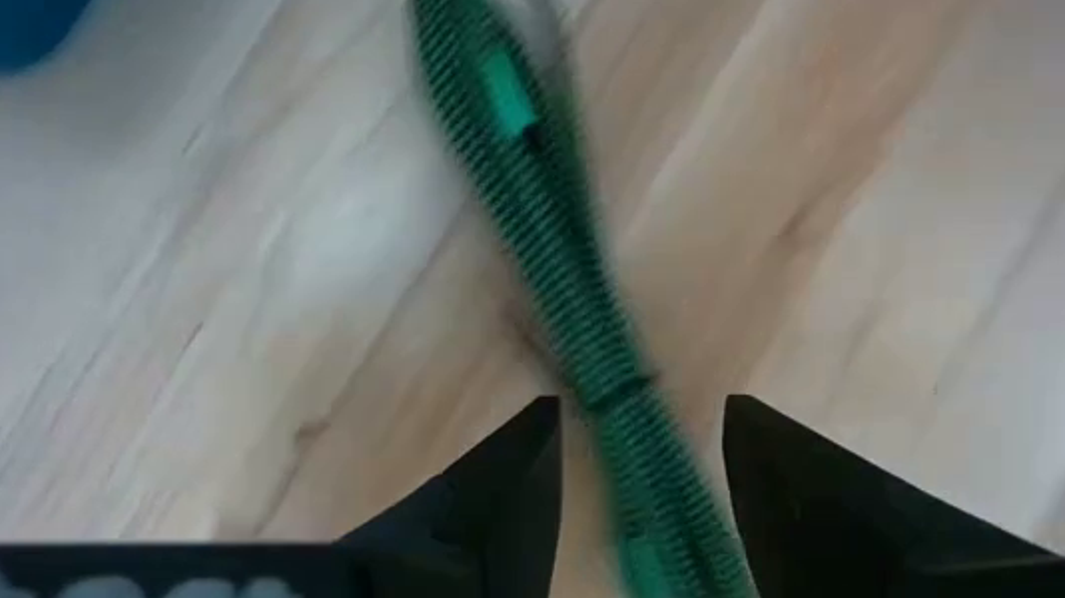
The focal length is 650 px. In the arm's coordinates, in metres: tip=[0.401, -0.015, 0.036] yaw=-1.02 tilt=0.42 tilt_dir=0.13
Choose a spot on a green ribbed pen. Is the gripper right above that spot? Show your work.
Green ribbed pen: pixel (569, 296)
Going straight down, the gripper lands at: (615, 407)
Offset right in the image ~ -0.010 m
Offset up in the image ~ 0.024 m
Image right, in the arm's axes = (cos(yaw), sin(yaw)) = (cos(-1.02), sin(-1.02)) = (0.523, -0.852)
Image up, in the arm's axes = (-sin(yaw), cos(yaw)) = (0.852, 0.523)
Move = offset right * image right + offset up * image up = -0.010 * (0.523, -0.852) + 0.024 * (0.852, 0.523) = (0.015, 0.021) m
Target = tip + move = (0.401, -0.015) + (0.015, 0.021) = (0.416, 0.006) m
Length of the move = sqrt(0.015**2 + 0.021**2) = 0.026 m
Lined up (within 0.02 m)? 0.026 >= 0.02, so no
